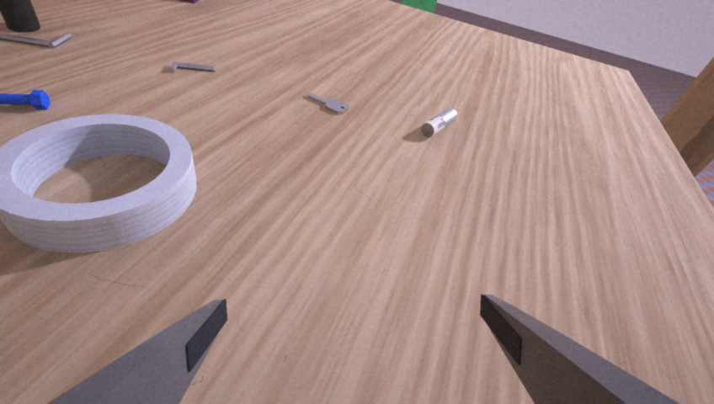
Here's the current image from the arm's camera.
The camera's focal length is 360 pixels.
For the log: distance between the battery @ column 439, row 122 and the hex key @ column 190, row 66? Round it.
The distance is about 25 cm.
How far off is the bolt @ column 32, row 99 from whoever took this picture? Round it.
About 26 cm from the camera.
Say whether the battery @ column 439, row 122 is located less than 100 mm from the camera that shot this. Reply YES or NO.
NO
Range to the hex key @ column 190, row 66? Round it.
It's 36 cm away.
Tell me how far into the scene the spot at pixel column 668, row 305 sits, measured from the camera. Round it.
Estimated at 23 cm.
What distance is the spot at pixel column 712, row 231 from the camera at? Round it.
31 cm.
